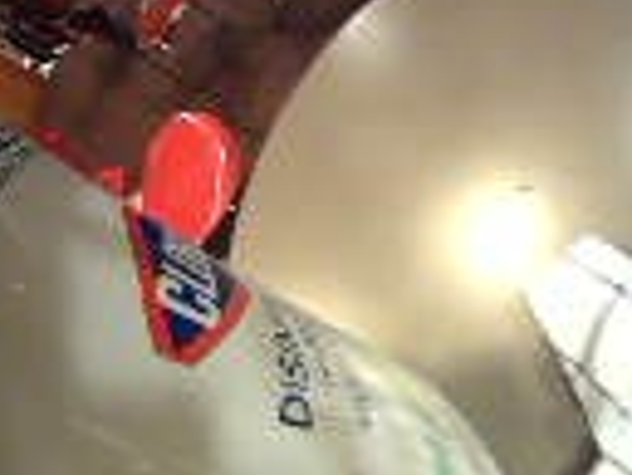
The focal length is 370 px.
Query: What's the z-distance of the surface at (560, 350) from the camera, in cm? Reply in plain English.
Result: The distance from the camera to the surface at (560, 350) is 19.6cm.
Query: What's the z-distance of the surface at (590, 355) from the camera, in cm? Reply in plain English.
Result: The distance from the camera to the surface at (590, 355) is 17.6cm.
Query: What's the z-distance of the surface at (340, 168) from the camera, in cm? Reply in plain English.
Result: The distance from the camera to the surface at (340, 168) is 35.4cm.
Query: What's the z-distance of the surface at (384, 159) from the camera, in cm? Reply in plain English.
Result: The distance from the camera to the surface at (384, 159) is 33.3cm.
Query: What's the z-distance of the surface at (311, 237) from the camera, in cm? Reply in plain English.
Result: The distance from the camera to the surface at (311, 237) is 34.9cm.
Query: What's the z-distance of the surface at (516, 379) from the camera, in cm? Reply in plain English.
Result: The distance from the camera to the surface at (516, 379) is 22.5cm.
